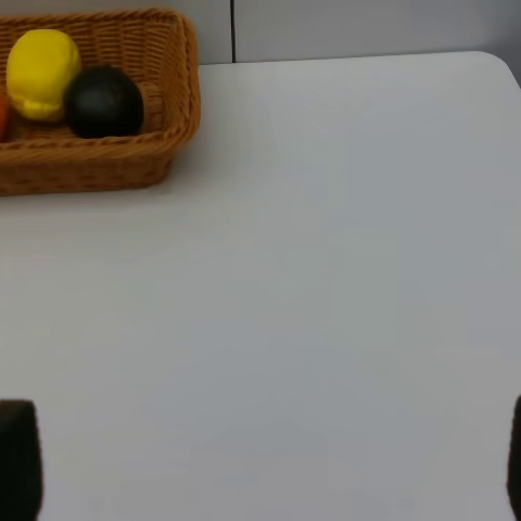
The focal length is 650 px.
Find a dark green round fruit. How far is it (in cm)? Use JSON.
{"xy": [103, 101], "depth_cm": 51.2}
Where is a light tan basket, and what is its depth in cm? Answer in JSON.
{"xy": [42, 162], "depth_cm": 46.9}
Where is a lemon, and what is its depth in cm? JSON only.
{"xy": [45, 73], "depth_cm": 52.9}
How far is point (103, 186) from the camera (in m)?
0.52
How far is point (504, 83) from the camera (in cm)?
63.1
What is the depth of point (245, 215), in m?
0.51
